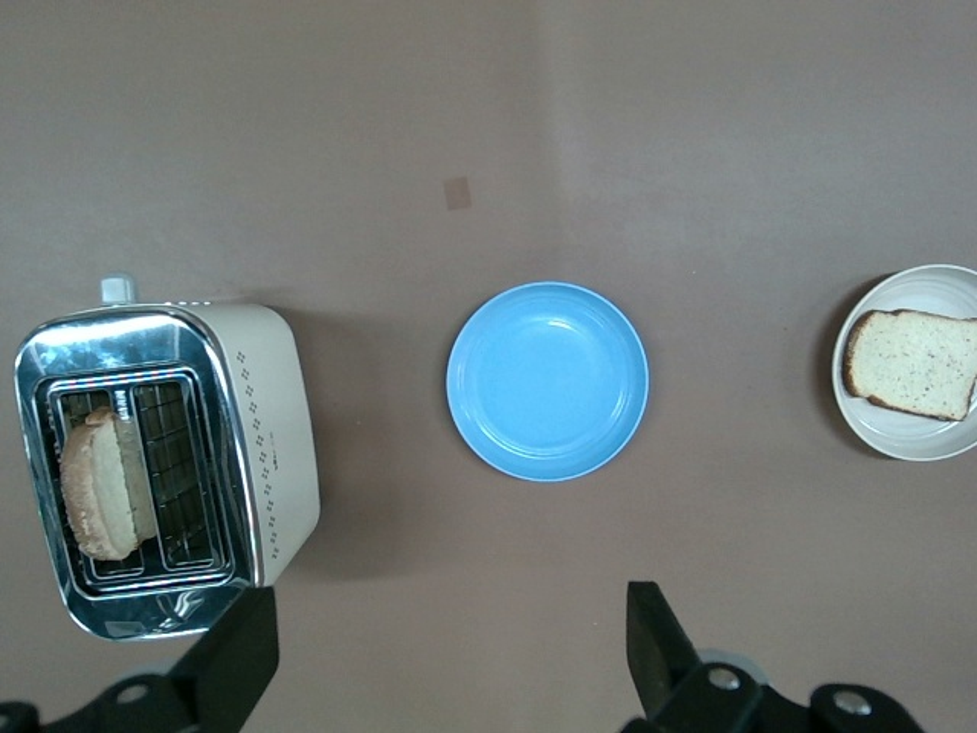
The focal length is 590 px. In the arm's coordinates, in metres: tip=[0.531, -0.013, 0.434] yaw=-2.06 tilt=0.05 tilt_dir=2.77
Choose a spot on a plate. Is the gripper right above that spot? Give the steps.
Plate: at (547, 365)
Going straight down, the gripper lands at: (481, 376)
Error right in the image ≈ 0.067 m
Error up in the image ≈ 0.008 m
Image right, in the arm's axes = (cos(yaw), sin(yaw)) = (cos(-2.06), sin(-2.06)) = (-0.470, -0.883)
Image up, in the arm's axes = (-sin(yaw), cos(yaw)) = (0.883, -0.470)
Move = error right × image right + error up × image up = 0.067 × (-0.470, -0.883) + 0.008 × (0.883, -0.470) = (-0.024, -0.063) m
Goal = tip + move = (0.531, -0.013) + (-0.024, -0.063) = (0.507, -0.076) m
Length of the move = √((-0.024)² + (-0.063)²) = 0.067 m
Lined up (within 0.02 m)? 0.067 ≥ 0.02, so no
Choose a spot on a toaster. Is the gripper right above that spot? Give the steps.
Toaster: at (202, 377)
Going straight down, the gripper lands at: (481, 376)
Error right in the image ≈ -0.193 m
Error up in the image ≈ 0.029 m
Image right, in the arm's axes = (cos(yaw), sin(yaw)) = (cos(-2.06), sin(-2.06)) = (-0.470, -0.883)
Image up, in the arm's axes = (-sin(yaw), cos(yaw)) = (0.883, -0.470)
Move = error right × image right + error up × image up = -0.193 × (-0.470, -0.883) + 0.029 × (0.883, -0.470) = (0.116, 0.157) m
Goal = tip + move = (0.531, -0.013) + (0.116, 0.157) = (0.647, 0.144) m
Length of the move = √(0.116² + 0.157²) = 0.195 m
Lined up (within 0.02 m)? 0.195 ≥ 0.02, so no
